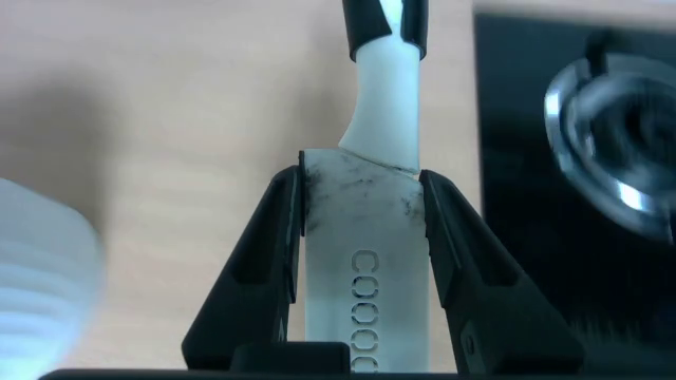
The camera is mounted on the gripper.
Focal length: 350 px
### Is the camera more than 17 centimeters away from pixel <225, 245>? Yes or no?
yes

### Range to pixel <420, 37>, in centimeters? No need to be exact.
Somewhere near 13 centimeters.

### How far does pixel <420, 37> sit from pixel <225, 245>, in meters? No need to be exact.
approx 0.26 meters

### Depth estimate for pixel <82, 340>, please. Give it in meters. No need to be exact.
Around 0.28 meters.

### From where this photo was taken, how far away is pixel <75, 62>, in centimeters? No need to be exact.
The depth is 42 centimeters.

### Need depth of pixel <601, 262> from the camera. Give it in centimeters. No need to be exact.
About 33 centimeters.

